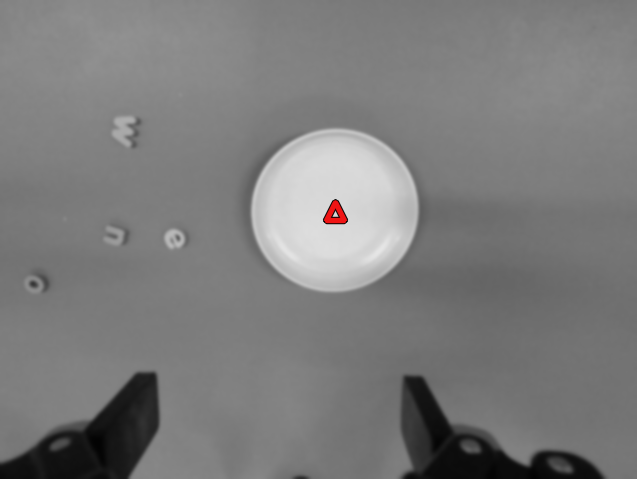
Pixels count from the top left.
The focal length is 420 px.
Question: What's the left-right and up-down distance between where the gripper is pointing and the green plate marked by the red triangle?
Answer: 45 millimetres to the right, then 45 millimetres up

